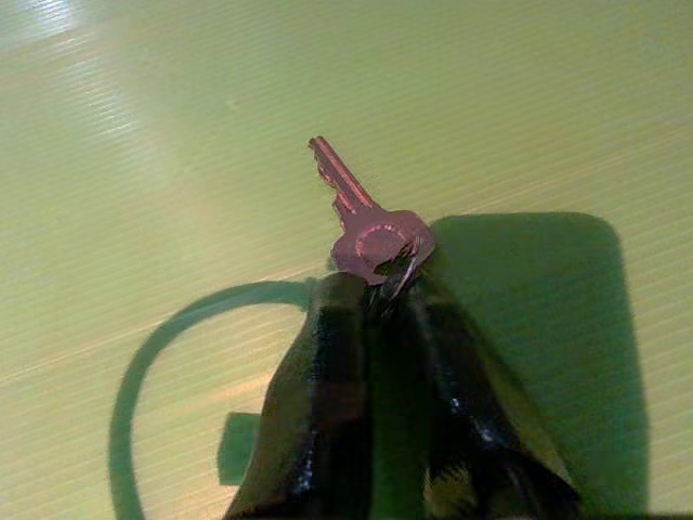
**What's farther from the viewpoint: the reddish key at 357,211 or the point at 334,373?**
The reddish key at 357,211

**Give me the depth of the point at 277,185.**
12.2 centimetres

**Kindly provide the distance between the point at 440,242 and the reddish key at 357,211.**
2.3 centimetres

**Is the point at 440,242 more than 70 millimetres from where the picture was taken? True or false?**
True

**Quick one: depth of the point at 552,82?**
12.8 centimetres

